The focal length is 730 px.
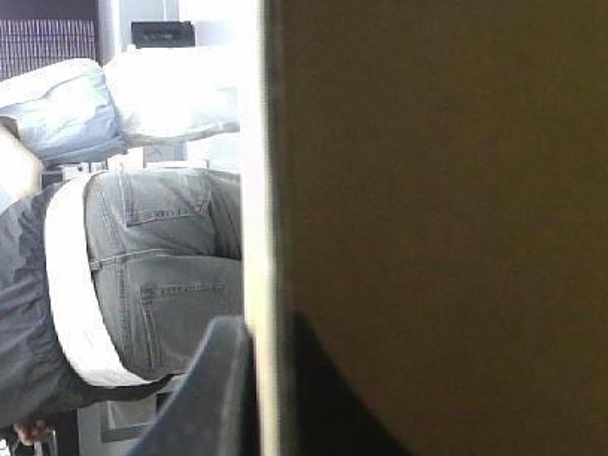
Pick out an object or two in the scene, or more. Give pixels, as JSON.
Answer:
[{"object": "board", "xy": [501, 152]}]

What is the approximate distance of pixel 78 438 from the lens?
202.2 cm

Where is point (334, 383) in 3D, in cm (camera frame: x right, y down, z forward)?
(0.4, 1.9, 9.4)

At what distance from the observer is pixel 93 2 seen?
11.593 ft

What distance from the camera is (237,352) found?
0.333 ft

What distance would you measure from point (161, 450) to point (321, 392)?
0.84 inches

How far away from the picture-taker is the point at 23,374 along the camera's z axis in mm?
1227

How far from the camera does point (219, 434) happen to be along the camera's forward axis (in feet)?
0.271

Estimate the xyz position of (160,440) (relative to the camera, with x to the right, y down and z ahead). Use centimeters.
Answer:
(-1.6, 2.3, 8.1)

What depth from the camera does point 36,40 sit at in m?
3.477

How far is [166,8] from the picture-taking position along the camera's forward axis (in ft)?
12.025

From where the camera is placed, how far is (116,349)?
1252 millimetres
